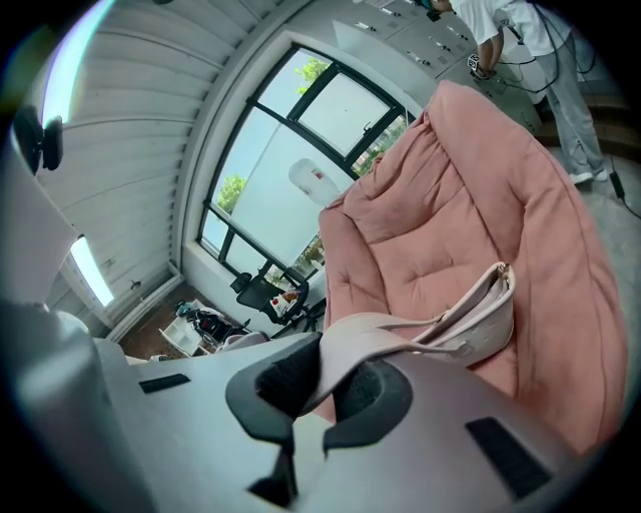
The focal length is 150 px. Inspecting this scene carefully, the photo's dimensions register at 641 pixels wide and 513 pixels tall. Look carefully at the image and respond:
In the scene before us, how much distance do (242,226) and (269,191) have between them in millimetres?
751

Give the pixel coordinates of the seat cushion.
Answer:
(471, 219)

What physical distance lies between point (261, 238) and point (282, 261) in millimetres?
478

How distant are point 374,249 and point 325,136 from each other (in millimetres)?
1648

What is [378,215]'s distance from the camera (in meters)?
0.44

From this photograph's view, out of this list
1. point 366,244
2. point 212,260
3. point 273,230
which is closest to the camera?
point 366,244

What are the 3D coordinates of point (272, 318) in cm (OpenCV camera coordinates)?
(-60.3, 69.1, 165.3)

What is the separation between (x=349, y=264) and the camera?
508mm

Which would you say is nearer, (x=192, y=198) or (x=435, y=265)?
(x=435, y=265)

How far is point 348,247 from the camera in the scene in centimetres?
51.8

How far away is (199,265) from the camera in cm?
236.0

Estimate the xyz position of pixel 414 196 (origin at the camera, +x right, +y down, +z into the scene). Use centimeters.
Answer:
(23.0, -16.0, 33.9)

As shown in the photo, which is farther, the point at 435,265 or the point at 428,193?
the point at 435,265

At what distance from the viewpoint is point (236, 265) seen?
99.92 inches

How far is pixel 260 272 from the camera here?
2438 mm

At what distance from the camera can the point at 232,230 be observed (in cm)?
216.4

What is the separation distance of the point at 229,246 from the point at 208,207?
2.443 ft

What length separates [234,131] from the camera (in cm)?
149.0
